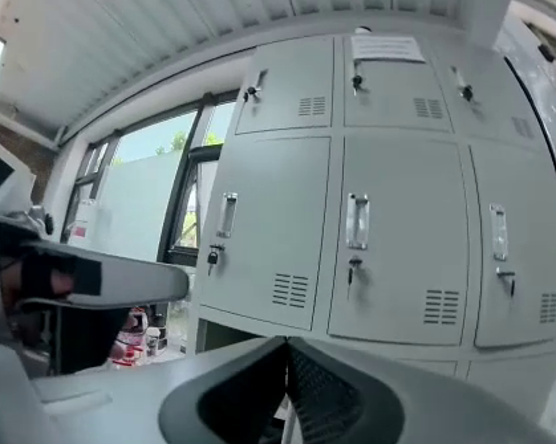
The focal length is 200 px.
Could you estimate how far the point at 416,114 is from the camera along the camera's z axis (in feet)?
1.248

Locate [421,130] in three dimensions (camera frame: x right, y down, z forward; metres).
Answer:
(0.313, -0.210, 0.367)

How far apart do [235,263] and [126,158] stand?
2578mm

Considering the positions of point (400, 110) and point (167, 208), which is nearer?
point (400, 110)

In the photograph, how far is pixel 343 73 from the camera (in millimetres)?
475

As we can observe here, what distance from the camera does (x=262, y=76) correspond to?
56.8cm

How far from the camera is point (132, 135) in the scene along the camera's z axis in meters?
2.230

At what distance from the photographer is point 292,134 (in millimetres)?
465

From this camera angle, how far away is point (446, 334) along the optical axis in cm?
25.5

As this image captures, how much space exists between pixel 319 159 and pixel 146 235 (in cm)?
173.2

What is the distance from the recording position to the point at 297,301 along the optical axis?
14.23 inches

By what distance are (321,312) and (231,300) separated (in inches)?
7.56

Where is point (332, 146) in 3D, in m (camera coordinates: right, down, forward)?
(0.118, -0.169, 0.423)

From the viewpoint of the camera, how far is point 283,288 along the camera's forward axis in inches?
14.85

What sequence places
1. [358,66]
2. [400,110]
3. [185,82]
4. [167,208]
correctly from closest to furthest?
[400,110] < [358,66] < [167,208] < [185,82]

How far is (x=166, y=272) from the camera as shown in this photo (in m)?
0.122

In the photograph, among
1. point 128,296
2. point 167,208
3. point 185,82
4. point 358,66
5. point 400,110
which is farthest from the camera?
point 185,82

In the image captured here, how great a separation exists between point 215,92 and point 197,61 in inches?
12.89

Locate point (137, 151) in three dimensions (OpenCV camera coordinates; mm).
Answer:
(-1635, -837, 2049)

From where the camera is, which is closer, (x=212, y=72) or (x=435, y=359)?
(x=435, y=359)

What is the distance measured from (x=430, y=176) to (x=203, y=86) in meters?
2.017

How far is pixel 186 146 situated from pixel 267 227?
1.516 m
